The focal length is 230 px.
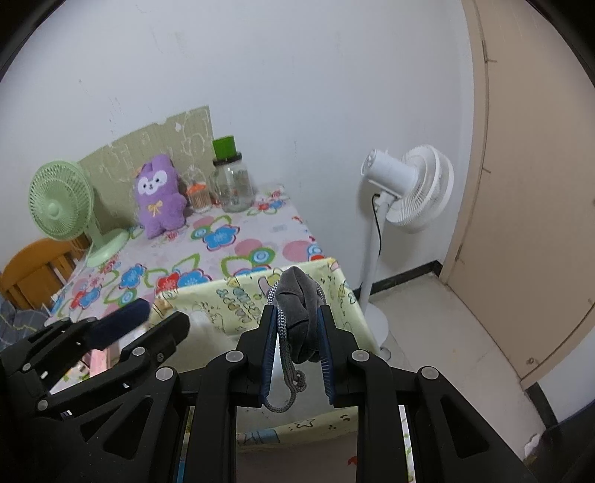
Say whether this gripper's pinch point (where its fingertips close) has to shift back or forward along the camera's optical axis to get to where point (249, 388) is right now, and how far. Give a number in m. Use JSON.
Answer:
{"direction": "back", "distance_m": 0.062}

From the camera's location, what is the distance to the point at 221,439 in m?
0.042

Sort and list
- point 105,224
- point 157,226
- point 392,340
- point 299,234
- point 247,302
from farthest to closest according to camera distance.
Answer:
point 392,340
point 105,224
point 157,226
point 299,234
point 247,302

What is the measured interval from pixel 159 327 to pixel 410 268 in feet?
4.116

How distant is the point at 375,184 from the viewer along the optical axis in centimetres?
60.8

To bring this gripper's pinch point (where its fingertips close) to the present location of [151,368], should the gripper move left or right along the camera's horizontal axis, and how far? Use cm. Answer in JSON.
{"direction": "left", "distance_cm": 6.7}

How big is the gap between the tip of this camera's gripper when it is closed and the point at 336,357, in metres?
0.052

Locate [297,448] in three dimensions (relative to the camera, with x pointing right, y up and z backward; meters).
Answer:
(0.002, -0.188, -0.164)

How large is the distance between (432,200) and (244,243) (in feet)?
1.554

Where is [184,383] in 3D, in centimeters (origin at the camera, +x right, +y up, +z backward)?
(-3.9, -4.6, -6.5)

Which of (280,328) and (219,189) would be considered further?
(219,189)

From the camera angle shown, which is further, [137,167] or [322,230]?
[322,230]

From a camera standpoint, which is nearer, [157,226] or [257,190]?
[157,226]

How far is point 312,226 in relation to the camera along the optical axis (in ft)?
2.670

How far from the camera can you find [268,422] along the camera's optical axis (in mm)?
177

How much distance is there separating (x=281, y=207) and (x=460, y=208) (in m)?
0.947

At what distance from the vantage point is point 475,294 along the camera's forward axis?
3.068 feet

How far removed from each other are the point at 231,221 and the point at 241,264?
166 mm

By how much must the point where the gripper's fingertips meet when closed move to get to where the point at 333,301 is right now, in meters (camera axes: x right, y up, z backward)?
(0.036, -0.010, -0.092)

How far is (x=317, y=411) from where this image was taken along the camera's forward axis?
0.585 feet

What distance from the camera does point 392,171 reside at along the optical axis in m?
0.562

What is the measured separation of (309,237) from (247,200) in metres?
0.211

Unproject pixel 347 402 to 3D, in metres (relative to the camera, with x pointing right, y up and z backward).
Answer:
(0.018, -0.051, -0.066)

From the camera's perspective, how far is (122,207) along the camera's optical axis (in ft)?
1.865

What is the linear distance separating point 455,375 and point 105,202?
60.76 inches

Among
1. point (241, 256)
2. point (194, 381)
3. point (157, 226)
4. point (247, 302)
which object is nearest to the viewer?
point (194, 381)

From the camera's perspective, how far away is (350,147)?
0.671m
